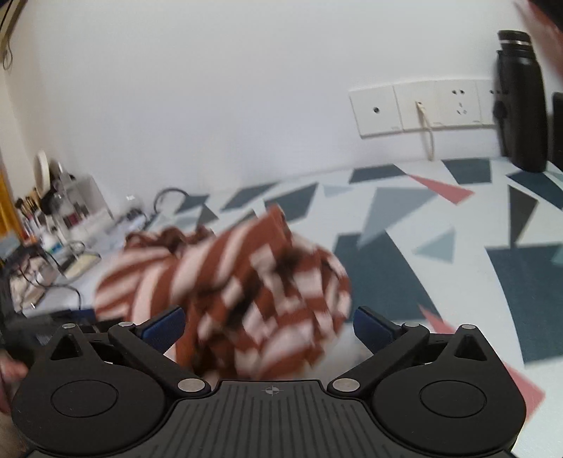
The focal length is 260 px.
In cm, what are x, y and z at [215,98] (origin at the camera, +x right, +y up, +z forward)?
(-12.2, 32.9, 51.9)

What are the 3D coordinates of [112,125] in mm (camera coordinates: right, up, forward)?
(-489, 372, 653)

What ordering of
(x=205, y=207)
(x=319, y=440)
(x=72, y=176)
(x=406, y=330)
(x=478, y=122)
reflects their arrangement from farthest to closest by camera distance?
(x=72, y=176), (x=205, y=207), (x=478, y=122), (x=406, y=330), (x=319, y=440)

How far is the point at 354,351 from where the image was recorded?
0.19 meters

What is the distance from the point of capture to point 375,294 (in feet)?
0.75

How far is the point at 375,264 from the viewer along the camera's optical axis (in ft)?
0.86

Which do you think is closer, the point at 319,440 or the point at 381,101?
the point at 319,440

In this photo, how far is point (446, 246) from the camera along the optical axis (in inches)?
9.39

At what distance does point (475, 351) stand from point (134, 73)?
0.81m

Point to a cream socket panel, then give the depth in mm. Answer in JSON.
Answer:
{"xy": [422, 106], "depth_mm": 369}

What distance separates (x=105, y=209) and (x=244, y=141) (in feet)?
2.20

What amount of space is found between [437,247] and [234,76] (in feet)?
1.64

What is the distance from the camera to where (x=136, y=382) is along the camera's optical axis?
0.05 m

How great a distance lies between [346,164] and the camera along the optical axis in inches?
20.05

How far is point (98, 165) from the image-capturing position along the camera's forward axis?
0.78 metres

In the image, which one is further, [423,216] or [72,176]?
[72,176]

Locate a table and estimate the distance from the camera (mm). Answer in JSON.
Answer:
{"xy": [422, 218], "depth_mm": 292}

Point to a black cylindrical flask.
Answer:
(521, 106)

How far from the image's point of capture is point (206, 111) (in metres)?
0.54

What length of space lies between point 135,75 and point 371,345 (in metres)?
0.77
